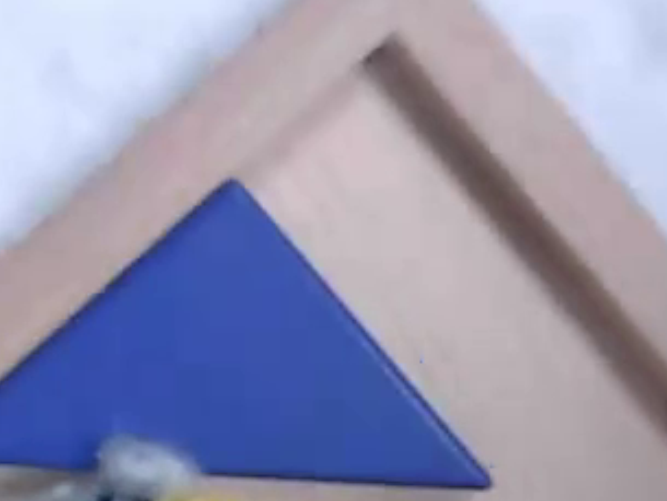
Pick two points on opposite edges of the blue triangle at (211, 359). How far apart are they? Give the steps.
True span ~ 3.3 cm
Endpoints: (206, 472), (220, 188)
Span in the image = sqrt((220 - 206)**2 + (472 - 188)**2) = 284 px
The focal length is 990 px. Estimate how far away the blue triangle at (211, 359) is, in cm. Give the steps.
Depth = focal length * true span / span in the image = 990 * 3.3 / 284 = 11.5 cm
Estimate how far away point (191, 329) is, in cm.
11.5
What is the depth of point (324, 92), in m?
0.12
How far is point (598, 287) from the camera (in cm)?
11.9
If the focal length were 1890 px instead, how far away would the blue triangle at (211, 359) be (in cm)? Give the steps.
Depth = focal length * true span / span in the image = 1890 * 3.3 / 284 = 22.0 cm
